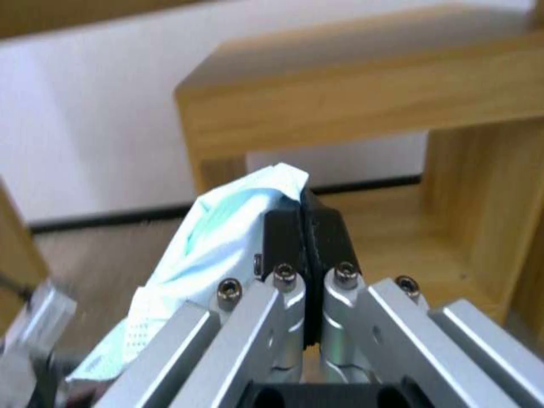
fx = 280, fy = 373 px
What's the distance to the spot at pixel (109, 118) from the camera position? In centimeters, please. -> 99.9
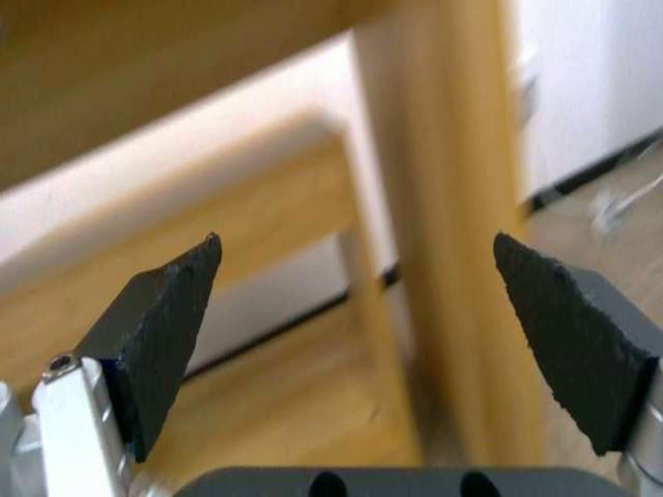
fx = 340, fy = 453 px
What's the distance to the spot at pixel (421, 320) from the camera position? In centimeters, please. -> 59.2
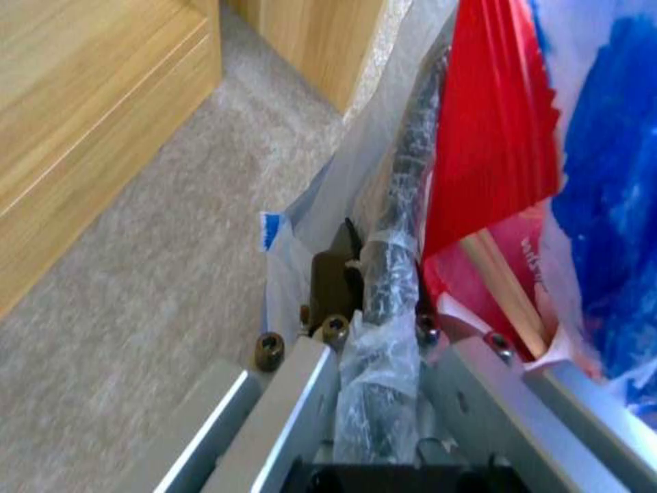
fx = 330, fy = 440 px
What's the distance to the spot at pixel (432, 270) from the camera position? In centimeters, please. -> 12.1
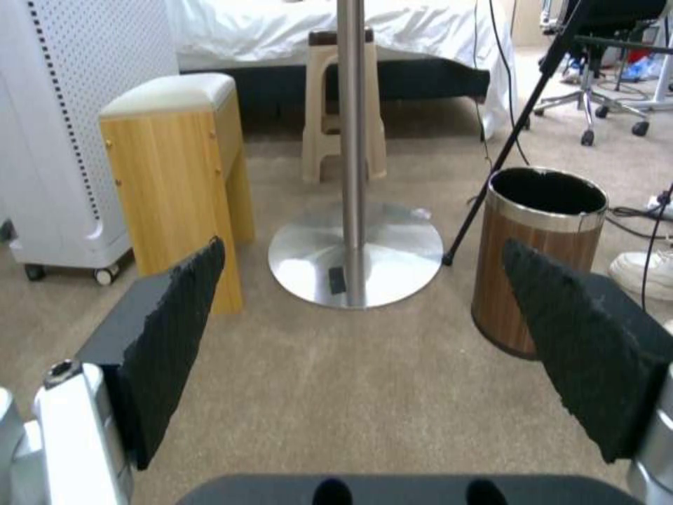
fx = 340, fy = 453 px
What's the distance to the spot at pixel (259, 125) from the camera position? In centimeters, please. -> 240.2
